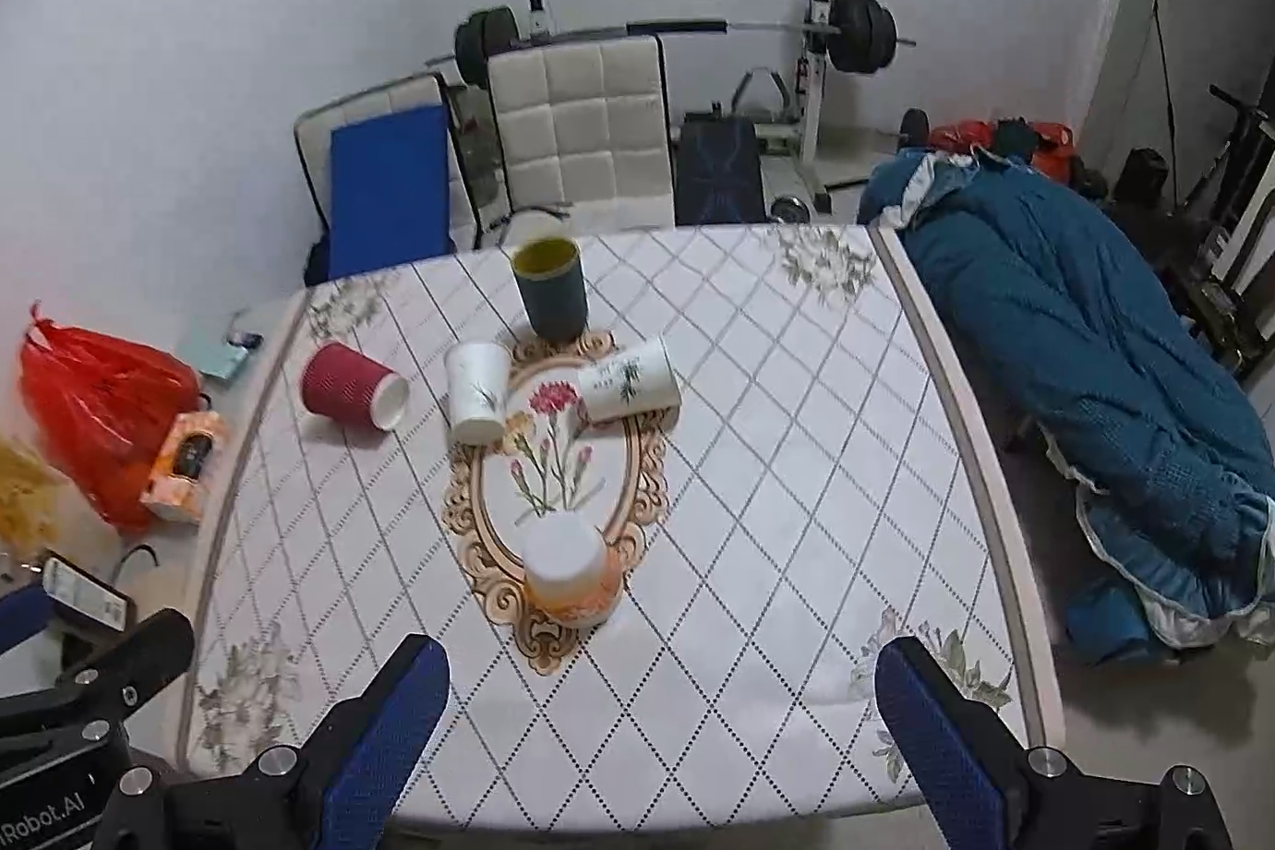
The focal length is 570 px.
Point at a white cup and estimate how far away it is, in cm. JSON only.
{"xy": [477, 390], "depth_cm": 52.3}
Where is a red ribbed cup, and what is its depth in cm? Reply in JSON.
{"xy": [353, 386], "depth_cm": 53.0}
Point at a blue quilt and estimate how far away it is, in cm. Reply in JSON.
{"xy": [1117, 402], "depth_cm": 90.5}
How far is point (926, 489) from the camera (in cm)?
50.9
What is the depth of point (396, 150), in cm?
102.1
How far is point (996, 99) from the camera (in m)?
1.85
